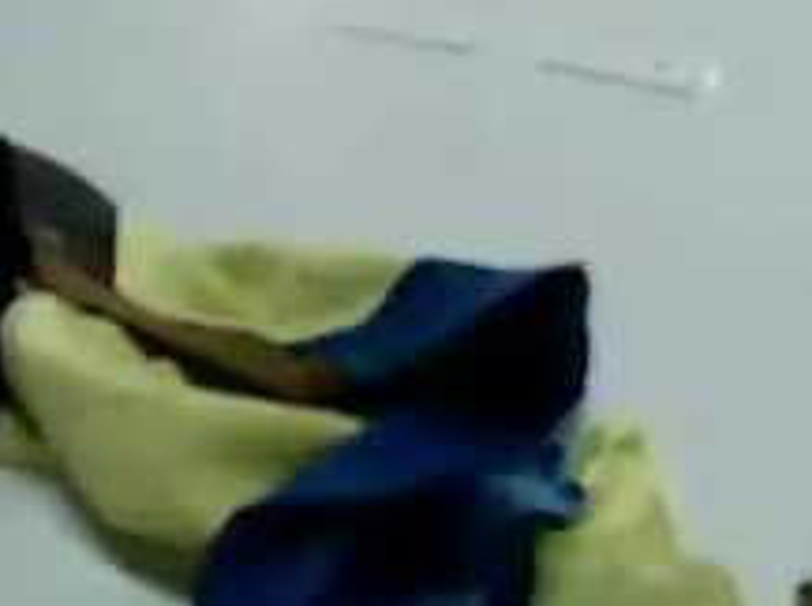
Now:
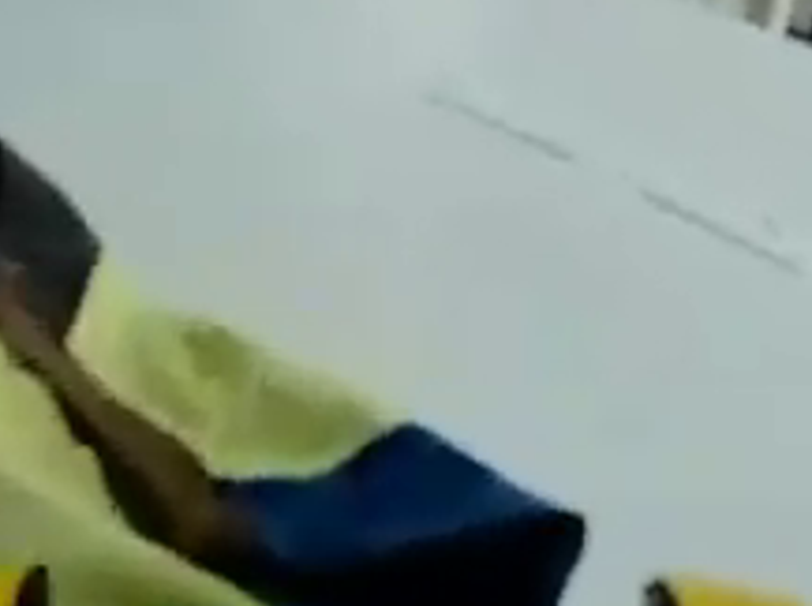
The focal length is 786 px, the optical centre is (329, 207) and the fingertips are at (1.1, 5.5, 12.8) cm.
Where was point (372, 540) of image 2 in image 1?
[431, 337]
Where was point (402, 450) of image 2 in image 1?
[425, 276]
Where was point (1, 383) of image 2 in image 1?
[78, 328]
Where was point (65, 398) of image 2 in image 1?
[133, 327]
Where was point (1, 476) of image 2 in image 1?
[113, 394]
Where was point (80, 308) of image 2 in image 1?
[116, 256]
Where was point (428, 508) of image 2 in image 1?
[461, 303]
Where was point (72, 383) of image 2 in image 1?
[133, 315]
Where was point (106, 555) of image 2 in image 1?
[229, 423]
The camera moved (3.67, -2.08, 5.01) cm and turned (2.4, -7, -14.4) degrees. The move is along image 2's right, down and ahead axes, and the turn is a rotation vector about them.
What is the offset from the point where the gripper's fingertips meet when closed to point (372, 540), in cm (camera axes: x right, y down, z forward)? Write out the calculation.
Match in image 1: (431, 337)
Lens distortion: too large to triangulate
Depth by eye ≈ 18.2 cm
Right of the camera ≈ 1.0 cm
Down from the camera ≈ 8.2 cm
Offset = (right, down, depth) - fingertips = (1.0, 8.2, 18.2) - (1.1, 5.5, 12.8) = (-0.1, 2.7, 5.4) cm
Would closing now pinch that exact spot? no
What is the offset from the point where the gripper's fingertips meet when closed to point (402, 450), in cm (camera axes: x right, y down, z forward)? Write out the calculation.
Match in image 1: (425, 276)
Lens distortion: too large to triangulate
Depth by eye ≈ 21.2 cm
Right of the camera ≈ 2.0 cm
Down from the camera ≈ 6.8 cm
Offset = (right, down, depth) - fingertips = (2.0, 6.8, 21.2) - (1.1, 5.5, 12.8) = (0.9, 1.3, 8.4) cm
Would closing now pinch that exact spot? no
